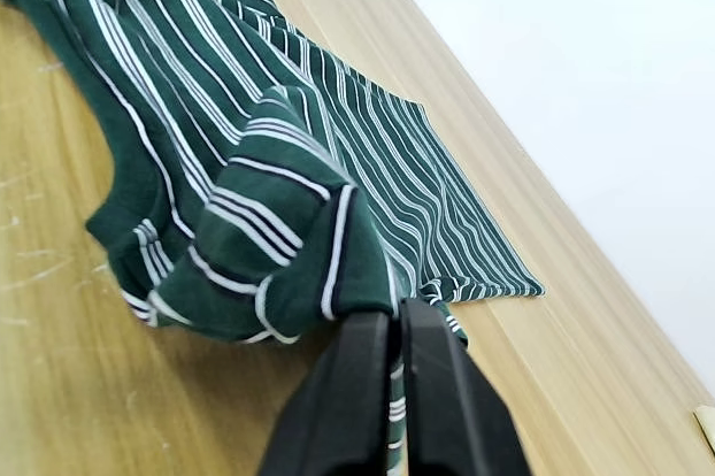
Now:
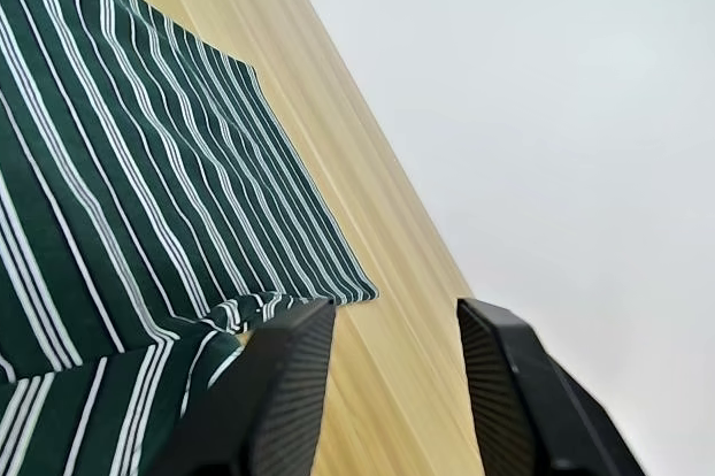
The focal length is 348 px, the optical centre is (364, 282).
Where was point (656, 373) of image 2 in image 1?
out of view
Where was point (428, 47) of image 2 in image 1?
[557, 10]
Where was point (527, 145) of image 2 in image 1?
[702, 91]
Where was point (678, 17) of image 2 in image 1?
out of view
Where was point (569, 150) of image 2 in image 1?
out of view
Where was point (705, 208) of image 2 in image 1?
out of view
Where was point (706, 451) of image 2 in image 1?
out of view
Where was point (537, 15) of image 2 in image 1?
out of view
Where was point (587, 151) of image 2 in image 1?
out of view
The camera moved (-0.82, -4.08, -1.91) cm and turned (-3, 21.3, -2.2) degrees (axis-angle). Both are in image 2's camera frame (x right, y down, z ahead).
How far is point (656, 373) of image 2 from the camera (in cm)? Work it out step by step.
Same point in image 1: out of view, so can't triangulate
Estimated depth: about 66.7 cm
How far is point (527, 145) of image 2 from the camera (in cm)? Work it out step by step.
Same point in image 1: (702, 91)
Lens distortion: too large to triangulate
Estimated depth: about 66.7 cm
